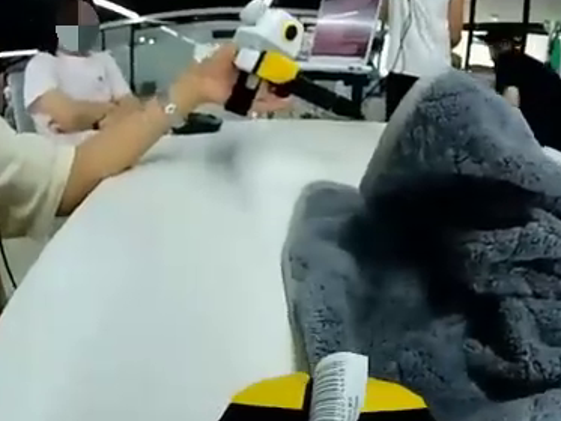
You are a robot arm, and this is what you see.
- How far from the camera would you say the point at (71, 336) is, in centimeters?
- 13.6 cm.
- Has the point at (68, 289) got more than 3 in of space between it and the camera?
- Yes.
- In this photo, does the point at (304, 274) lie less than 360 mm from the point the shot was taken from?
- Yes.
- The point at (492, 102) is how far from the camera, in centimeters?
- 12.6 cm.
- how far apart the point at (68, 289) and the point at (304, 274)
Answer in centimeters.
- 15.5 cm.
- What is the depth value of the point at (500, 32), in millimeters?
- 2923 mm.
